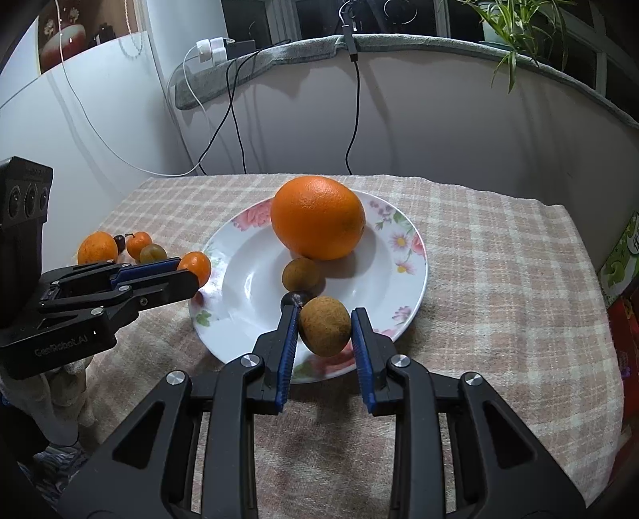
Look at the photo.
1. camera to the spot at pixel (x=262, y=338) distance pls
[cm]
The spot at pixel (x=262, y=338) sits about 9.4 centimetres away.
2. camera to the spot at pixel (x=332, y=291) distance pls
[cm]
The spot at pixel (x=332, y=291) sits about 18.5 centimetres away.
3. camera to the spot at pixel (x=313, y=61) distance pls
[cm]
The spot at pixel (x=313, y=61) sits about 32.7 centimetres away.
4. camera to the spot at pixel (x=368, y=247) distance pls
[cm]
The spot at pixel (x=368, y=247) sits about 19.9 centimetres away.
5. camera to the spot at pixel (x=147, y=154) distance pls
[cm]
The spot at pixel (x=147, y=154) sits about 46.3 centimetres away.
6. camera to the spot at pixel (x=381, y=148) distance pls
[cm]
The spot at pixel (x=381, y=148) sits about 41.8 centimetres away.
